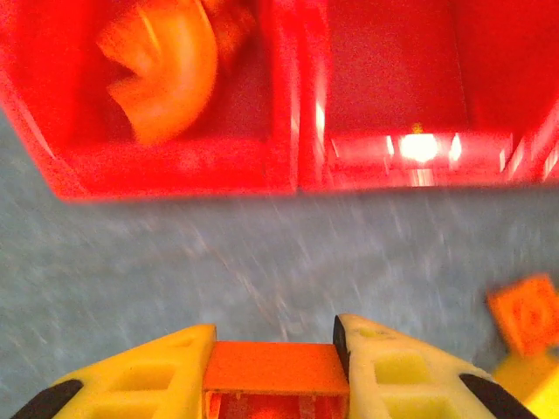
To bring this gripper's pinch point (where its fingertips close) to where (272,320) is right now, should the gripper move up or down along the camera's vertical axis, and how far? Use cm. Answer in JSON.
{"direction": "down", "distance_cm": 2.7}

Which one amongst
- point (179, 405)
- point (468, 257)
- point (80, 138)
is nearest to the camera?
point (179, 405)

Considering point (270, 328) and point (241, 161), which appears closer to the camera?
point (241, 161)

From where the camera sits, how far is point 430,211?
20.3cm

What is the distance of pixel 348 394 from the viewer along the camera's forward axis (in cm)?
6.5

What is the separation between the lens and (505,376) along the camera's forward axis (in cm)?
18.0

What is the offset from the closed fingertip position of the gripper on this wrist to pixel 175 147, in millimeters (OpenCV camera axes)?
(-47, -64, 66)

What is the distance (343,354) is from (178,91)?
15.4 cm

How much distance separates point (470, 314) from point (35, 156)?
0.237 metres

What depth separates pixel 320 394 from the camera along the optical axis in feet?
0.224

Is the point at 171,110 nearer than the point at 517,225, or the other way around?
the point at 171,110

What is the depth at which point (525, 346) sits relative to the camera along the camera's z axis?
0.586 feet

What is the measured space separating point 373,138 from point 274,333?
0.381 ft

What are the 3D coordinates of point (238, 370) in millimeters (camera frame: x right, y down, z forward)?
(-8, 34, 72)

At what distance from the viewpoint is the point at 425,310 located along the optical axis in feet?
0.635

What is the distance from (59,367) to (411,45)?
28.1 cm

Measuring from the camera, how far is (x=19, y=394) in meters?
0.182

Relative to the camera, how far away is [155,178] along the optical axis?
167 mm

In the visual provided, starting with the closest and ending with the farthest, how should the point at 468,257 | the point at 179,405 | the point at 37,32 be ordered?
the point at 179,405, the point at 37,32, the point at 468,257

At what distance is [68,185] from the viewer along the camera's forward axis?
164mm

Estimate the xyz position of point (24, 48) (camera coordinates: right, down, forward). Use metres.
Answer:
(-0.101, -0.065, 0.137)

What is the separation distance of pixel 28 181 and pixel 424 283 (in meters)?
0.239

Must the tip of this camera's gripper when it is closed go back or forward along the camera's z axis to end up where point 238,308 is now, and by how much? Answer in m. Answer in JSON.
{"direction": "forward", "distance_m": 0.098}

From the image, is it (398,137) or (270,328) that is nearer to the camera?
(398,137)

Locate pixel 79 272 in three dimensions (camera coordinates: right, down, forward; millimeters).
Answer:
(-110, 35, 193)

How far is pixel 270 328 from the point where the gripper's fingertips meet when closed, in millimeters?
102

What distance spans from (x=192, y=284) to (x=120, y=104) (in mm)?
106
